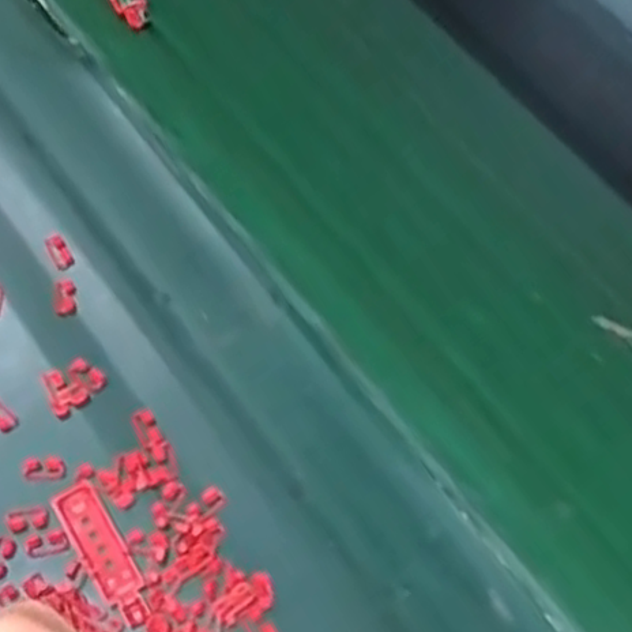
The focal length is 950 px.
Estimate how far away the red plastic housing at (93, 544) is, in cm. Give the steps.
Endpoints: (67, 488), (143, 624)
Actual size ≈ 5.7 cm
Size in pixels = sqrt((143 - 67)^2 + (624 - 488)^2) = 156 px
Depth = focal length * actual size / size in pixels = 950 * 5.7 / 156 = 34.7 cm
